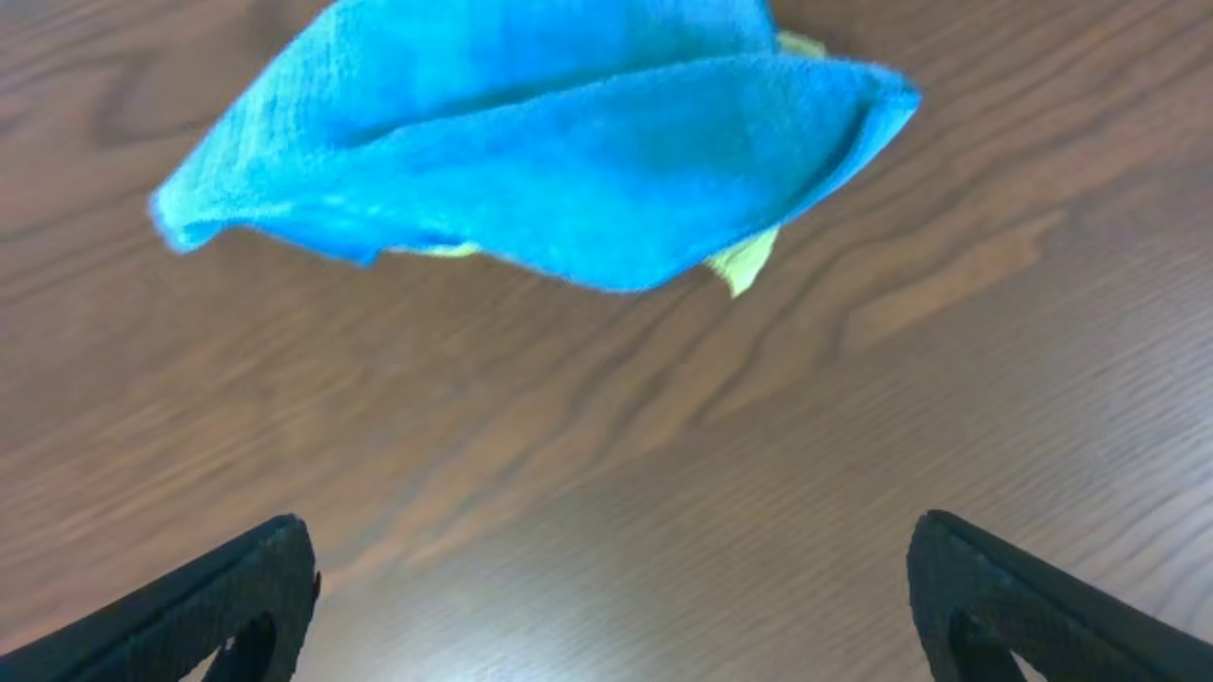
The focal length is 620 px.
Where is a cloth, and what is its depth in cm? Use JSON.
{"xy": [592, 135], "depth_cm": 24.3}
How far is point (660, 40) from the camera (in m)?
0.27
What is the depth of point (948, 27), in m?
0.29
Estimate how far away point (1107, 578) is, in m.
0.26
